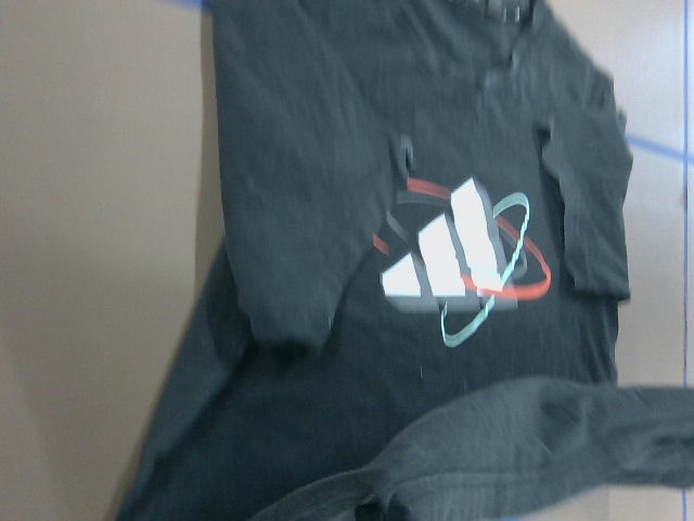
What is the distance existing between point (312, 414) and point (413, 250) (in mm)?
154

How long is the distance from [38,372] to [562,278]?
0.475 m

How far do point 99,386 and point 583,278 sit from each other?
1.587ft

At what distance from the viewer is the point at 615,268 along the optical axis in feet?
1.865

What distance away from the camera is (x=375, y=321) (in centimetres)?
39.5

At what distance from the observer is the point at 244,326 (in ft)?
1.092

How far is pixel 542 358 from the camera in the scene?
51.4 centimetres

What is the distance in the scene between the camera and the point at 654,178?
0.654 metres

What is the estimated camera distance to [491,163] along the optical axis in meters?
0.470

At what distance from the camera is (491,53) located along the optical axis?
47.0cm

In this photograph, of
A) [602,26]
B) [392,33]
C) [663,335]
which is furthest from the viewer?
[663,335]

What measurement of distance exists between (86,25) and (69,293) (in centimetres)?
15.2

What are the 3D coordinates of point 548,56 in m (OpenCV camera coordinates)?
(0.205, -0.211, 0.514)

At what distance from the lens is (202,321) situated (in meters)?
0.318

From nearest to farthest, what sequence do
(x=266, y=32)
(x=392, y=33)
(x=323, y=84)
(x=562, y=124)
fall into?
(x=266, y=32) < (x=323, y=84) < (x=392, y=33) < (x=562, y=124)

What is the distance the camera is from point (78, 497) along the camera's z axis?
0.281 m

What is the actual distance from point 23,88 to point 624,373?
25.70 inches

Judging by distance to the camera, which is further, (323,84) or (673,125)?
(673,125)

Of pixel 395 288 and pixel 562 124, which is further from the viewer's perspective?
pixel 562 124

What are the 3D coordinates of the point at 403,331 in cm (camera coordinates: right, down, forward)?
(4.6, 5.5, 41.1)

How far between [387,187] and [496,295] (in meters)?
0.160

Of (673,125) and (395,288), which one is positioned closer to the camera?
(395,288)

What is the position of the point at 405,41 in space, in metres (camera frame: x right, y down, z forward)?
(0.047, -0.180, 0.409)
